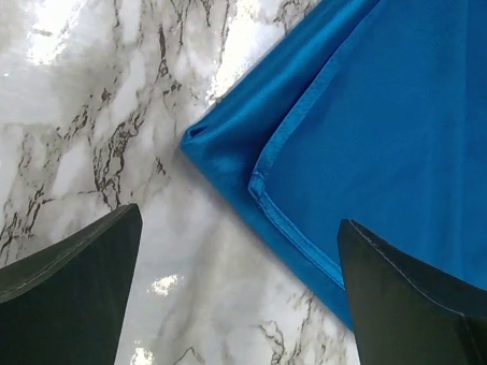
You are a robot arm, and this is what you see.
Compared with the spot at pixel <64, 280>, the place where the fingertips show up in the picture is higher.
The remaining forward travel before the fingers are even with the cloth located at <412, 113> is 0.102 m.
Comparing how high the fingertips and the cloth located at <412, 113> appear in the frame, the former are lower.
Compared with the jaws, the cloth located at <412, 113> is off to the right.
